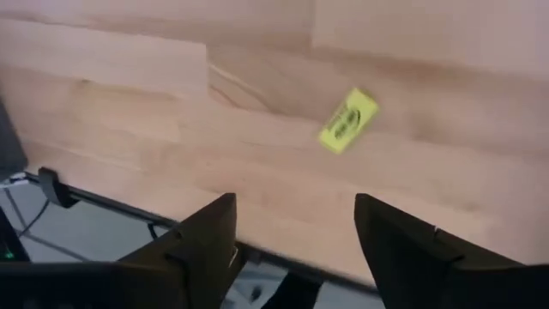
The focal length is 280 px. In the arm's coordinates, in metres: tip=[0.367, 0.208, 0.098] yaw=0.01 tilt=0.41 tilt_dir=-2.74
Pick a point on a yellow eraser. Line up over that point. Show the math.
Yellow eraser: pixel (348, 120)
Spot straight below the gripper: (343, 114)
Offset right in the image ~ 0.004 m
Offset up in the image ~ -0.003 m
Image right, in the arm's axes = (cos(yaw), sin(yaw)) = (cos(0.01), sin(0.01)) = (1.000, 0.010)
Image up, in the arm's axes = (-sin(yaw), cos(yaw)) = (-0.010, 1.000)
Move = offset right * image right + offset up * image up = 0.004 * (1.000, 0.010) + (-0.003) * (-0.010, 1.000) = (0.004, -0.003) m
Goal = tip + move = (0.367, 0.208) + (0.004, -0.003) = (0.371, 0.205) m
Length of the move = sqrt(0.004**2 + (-0.003)**2) = 0.005 m
Lined up to begin with (within 0.02 m)? 0.005 < 0.02, so yes
